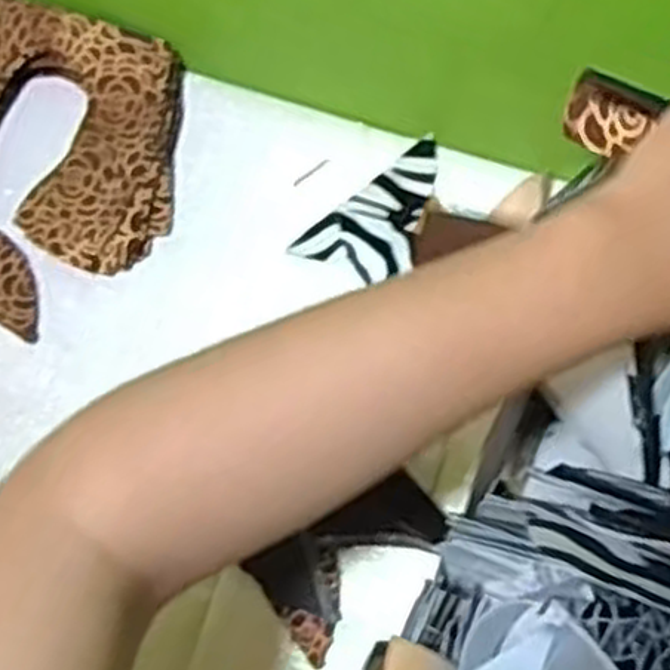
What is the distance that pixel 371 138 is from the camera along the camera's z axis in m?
0.635

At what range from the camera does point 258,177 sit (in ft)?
2.045

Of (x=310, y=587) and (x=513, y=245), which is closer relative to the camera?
(x=513, y=245)

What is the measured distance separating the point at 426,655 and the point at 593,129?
214 millimetres

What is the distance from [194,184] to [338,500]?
317 millimetres

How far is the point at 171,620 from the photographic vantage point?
0.563 meters

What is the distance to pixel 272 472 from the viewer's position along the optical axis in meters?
0.339

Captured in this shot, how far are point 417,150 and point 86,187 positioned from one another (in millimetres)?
187

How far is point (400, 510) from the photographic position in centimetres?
56.6

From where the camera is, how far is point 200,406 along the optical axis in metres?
0.337

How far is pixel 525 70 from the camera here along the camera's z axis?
0.525m

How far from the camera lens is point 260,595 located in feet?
1.843

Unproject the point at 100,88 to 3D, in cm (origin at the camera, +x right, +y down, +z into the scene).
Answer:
(-13.3, -14.0, 61.9)

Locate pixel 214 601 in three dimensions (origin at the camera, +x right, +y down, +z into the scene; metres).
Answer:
(-0.062, 0.138, 0.563)

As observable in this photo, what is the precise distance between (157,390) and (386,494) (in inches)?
9.55

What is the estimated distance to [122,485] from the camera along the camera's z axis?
325mm

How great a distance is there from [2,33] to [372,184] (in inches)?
9.02

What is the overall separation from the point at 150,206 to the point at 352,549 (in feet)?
0.727

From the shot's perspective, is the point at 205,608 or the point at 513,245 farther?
the point at 205,608

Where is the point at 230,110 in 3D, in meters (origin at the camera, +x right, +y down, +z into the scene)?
(-0.061, -0.132, 0.639)
